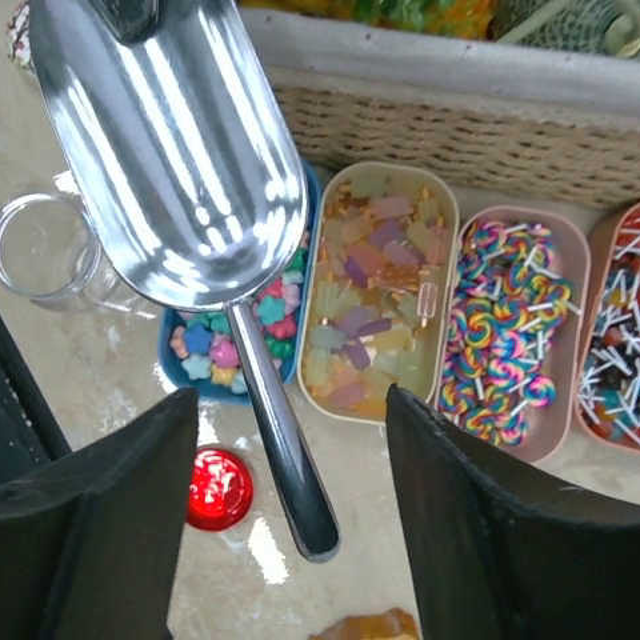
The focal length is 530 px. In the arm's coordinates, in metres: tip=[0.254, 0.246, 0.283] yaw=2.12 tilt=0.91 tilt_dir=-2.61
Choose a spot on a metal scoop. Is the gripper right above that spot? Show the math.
Metal scoop: pixel (171, 130)
Going straight down, the gripper lands at: (291, 391)
Offset right in the picture ≈ -0.034 m
Offset up in the picture ≈ 0.073 m
Picture right, in the arm's axes = (cos(yaw), sin(yaw)) = (cos(2.12), sin(2.12)) = (-0.522, 0.853)
Picture up, in the arm's axes = (-sin(yaw), cos(yaw)) = (-0.853, -0.522)
Move = offset right × picture right + offset up × picture up = -0.034 × (-0.522, 0.853) + 0.073 × (-0.853, -0.522) = (-0.045, -0.067) m
New position = tip + move = (0.254, 0.246) + (-0.045, -0.067) = (0.209, 0.179) m
Length of the move = √((-0.045)² + (-0.067)²) = 0.081 m
Lined up (within 0.02 m)? 0.081 ≥ 0.02, so no
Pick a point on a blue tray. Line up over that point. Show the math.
Blue tray: pixel (171, 366)
Going straight down, the gripper lands at: (291, 391)
Offset right in the picture ≈ -0.086 m
Offset up in the picture ≈ -0.001 m
Picture right, in the arm's axes = (cos(yaw), sin(yaw)) = (cos(2.12), sin(2.12)) = (-0.522, 0.853)
Picture up, in the arm's axes = (-sin(yaw), cos(yaw)) = (-0.853, -0.522)
Move = offset right × picture right + offset up × picture up = -0.086 × (-0.522, 0.853) + (-0.001) × (-0.853, -0.522) = (0.046, -0.073) m
New position = tip + move = (0.254, 0.246) + (0.046, -0.073) = (0.300, 0.173) m
Length of the move = √(0.046² + (-0.073)²) = 0.086 m
Lined up to begin with (within 0.02 m)? 0.086 ≥ 0.02, so no
